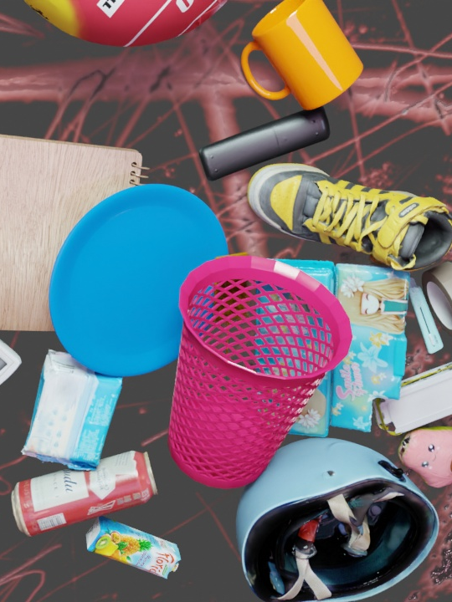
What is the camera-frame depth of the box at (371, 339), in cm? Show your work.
Edges: (326, 261), (326, 436)
True size parallel to the image plane ≈ 21.3 cm
Apparent size = 436 - 261 = 175 px
Focal length ≈ 770 px
Depth = focal length * true size / apparent size = 770 * 21.3 / 175 = 93.7 cm
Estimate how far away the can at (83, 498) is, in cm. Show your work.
Edges: (12, 512), (152, 472)
True size parallel to the image plane ≈ 17.9 cm
Apparent size = sqrt((152 - 12)^2 + (512 - 472)^2) = 146 px
Depth = focal length * true size / apparent size = 770 * 17.9 / 146 = 94.4 cm
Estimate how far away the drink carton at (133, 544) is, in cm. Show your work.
Edges: (88, 530), (179, 563)
True size parallel to the image plane ≈ 12.7 cm
Apparent size = sqrt((179 - 88)^2 + (563 - 530)^2) = 97 px
Depth = focal length * true size / apparent size = 770 * 12.7 / 97 = 100.8 cm
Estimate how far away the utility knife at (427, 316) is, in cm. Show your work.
Edges: (411, 278), (436, 352)
True size parallel to the image plane ≈ 10.1 cm
Apparent size = sqrt((436 - 411)^2 + (352 - 278)^2) = 78 px
Depth = focal length * true size / apparent size = 770 * 10.1 / 78 = 99.7 cm
